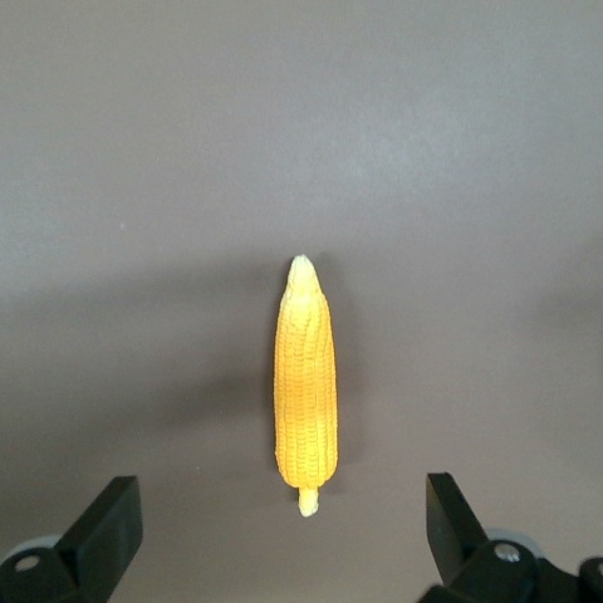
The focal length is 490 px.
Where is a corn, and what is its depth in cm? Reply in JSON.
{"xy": [304, 339], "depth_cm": 36.4}
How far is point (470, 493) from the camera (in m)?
0.429
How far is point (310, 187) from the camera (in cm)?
37.3
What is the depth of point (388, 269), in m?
0.387
